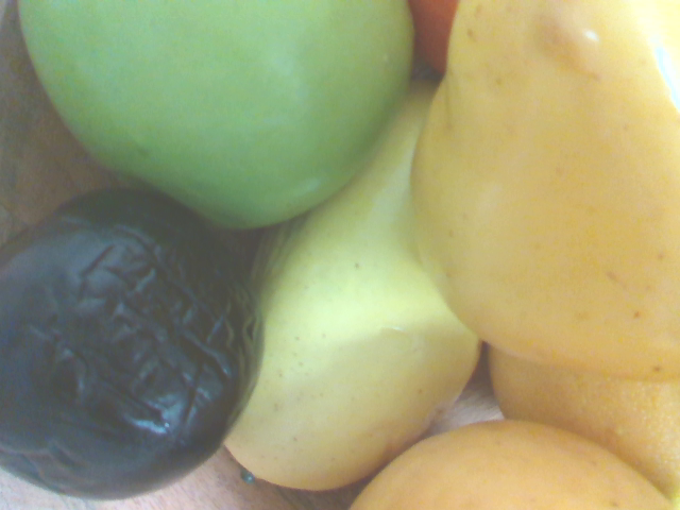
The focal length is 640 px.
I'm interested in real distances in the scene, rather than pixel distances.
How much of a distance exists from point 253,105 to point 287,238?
44mm

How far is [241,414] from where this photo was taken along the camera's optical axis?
0.152 m

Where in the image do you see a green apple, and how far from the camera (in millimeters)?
[223, 96], 132 millimeters

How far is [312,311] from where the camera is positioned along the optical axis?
16.2cm

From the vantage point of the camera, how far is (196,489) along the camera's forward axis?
20.0 cm

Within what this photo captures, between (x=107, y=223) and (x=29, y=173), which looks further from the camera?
(x=29, y=173)

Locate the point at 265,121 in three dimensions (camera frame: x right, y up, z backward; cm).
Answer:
(-1.6, 2.7, -13.5)

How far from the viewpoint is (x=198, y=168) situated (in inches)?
5.55

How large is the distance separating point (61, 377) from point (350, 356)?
0.221ft

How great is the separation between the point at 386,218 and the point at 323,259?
1.9 centimetres

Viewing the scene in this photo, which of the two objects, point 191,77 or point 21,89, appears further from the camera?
point 21,89

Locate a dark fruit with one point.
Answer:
[118,351]

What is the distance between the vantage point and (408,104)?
16.0 centimetres

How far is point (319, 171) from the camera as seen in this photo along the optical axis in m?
0.146

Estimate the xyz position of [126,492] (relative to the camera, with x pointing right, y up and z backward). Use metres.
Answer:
(-0.046, -0.052, -0.140)

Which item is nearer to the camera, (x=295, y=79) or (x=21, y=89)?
(x=295, y=79)

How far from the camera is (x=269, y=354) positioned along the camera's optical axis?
0.164 m

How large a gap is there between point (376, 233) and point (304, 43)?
5.1 cm

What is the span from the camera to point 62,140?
0.181 m
